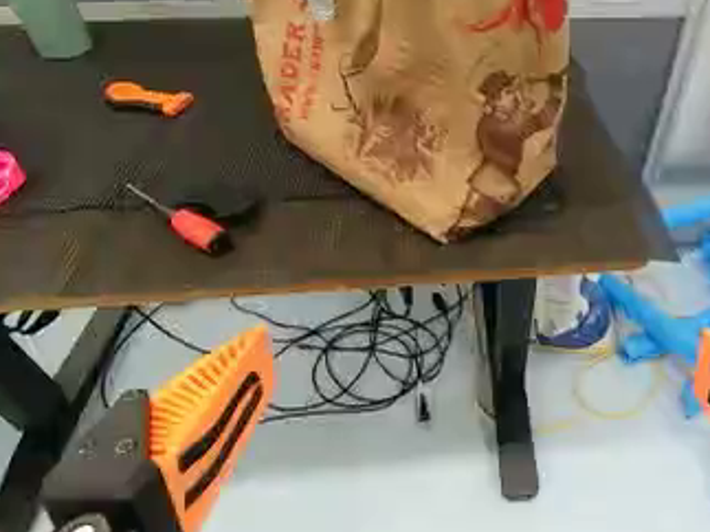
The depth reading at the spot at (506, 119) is 41.2cm.
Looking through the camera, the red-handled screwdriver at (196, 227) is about 54.2cm away.
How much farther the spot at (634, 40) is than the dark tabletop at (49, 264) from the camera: 35.2cm.
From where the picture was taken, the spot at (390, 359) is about 119.2cm away.
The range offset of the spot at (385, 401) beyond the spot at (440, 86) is 64.4cm.
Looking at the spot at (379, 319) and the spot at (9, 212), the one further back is the spot at (379, 319).
